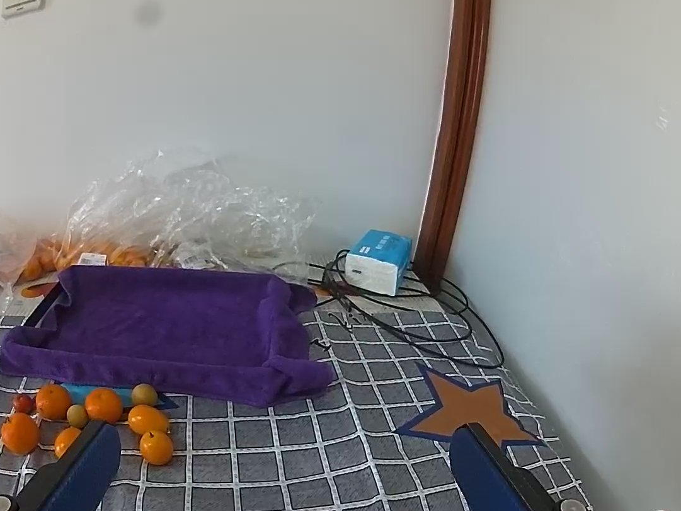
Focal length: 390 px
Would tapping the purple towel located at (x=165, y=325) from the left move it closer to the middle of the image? yes
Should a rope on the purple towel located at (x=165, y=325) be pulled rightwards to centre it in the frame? yes
